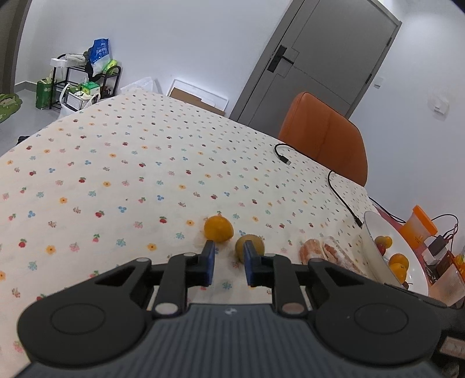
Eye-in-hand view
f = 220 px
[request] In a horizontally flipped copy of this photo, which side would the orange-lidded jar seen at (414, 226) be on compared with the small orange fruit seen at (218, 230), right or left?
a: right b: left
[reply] b
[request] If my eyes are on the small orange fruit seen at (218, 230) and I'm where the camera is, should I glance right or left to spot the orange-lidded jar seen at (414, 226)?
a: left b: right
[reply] b
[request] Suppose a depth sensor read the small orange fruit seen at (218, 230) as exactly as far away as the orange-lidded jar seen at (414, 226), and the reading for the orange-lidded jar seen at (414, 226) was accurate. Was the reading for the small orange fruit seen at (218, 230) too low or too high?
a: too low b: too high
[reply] b
